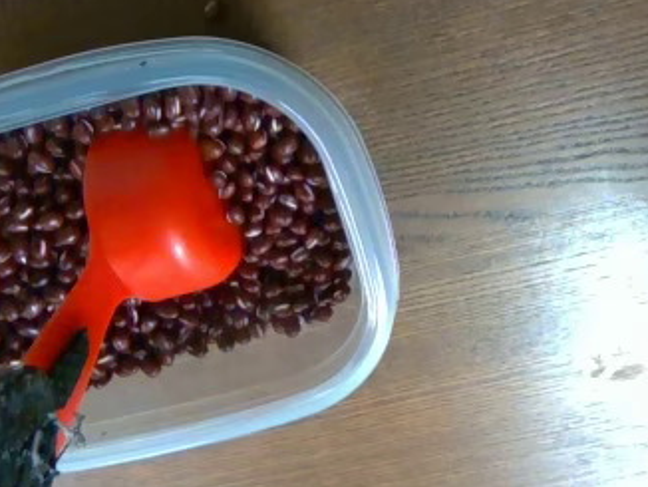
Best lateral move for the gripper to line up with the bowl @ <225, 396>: left.
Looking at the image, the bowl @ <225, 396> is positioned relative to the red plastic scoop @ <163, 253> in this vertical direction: down.
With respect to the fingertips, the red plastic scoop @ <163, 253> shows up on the left side of the frame.
